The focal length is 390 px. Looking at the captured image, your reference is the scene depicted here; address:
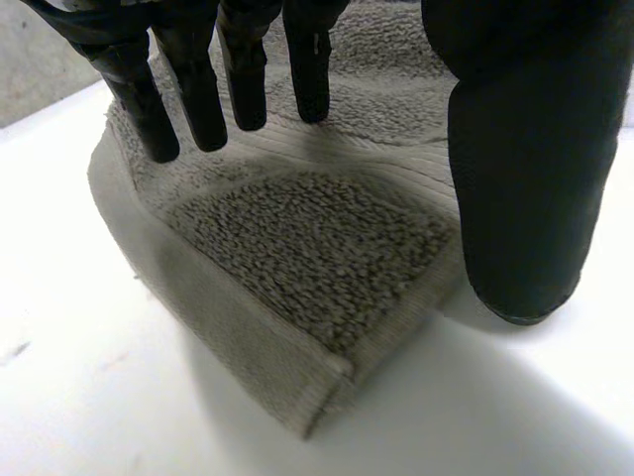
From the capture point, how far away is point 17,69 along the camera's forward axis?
554 millimetres

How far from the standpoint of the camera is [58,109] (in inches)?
21.36

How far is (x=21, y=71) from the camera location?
21.93 inches
